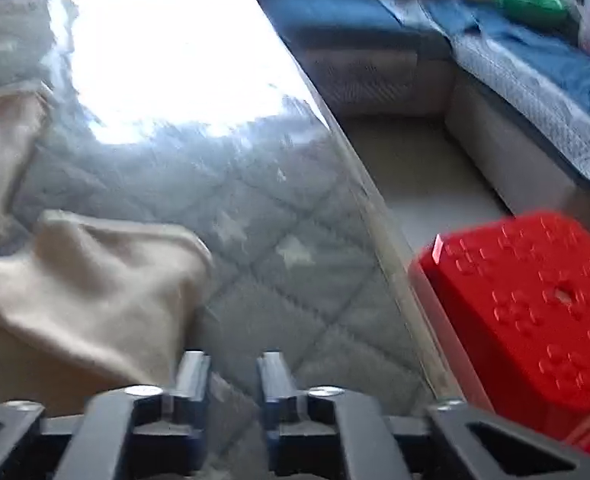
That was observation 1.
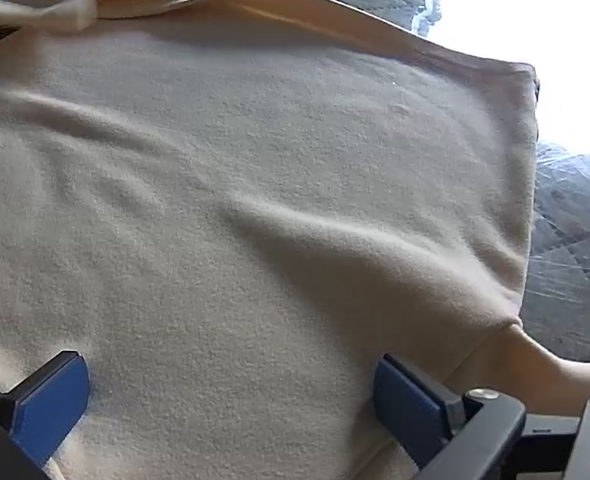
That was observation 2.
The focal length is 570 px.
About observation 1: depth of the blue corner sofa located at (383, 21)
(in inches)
64.5
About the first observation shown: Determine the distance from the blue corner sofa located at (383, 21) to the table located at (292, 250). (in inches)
60.2
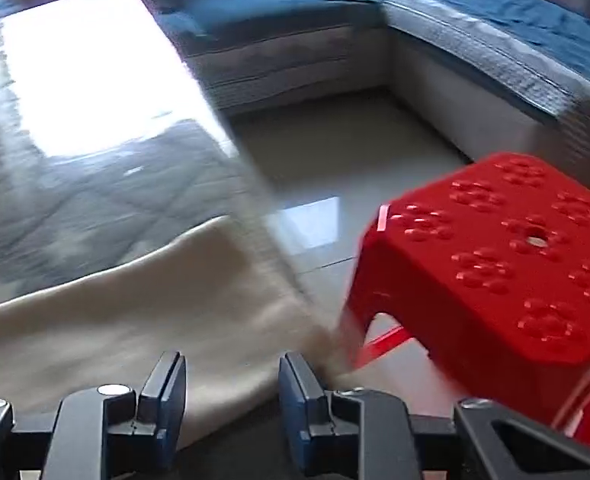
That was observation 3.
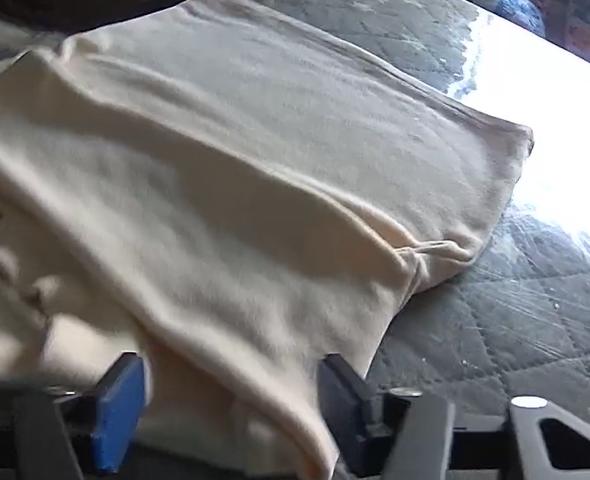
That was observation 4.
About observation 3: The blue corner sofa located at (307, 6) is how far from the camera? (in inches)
61.3
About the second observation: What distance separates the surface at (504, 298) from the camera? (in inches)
7.6
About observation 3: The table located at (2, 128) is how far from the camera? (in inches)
12.9
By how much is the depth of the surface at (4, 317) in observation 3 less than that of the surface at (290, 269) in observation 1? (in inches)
3.7
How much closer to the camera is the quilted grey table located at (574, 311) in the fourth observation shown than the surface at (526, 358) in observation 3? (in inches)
6.7
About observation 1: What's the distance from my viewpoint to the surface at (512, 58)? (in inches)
59.6
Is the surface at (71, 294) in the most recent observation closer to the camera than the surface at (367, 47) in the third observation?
yes
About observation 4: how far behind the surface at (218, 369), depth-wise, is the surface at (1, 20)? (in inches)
7.3
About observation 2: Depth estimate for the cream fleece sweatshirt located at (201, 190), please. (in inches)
8.6
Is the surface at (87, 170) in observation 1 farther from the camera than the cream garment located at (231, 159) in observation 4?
yes
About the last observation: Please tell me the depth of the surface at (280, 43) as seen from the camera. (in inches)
15.7
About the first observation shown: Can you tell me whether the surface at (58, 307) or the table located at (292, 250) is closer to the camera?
surface at (58, 307)
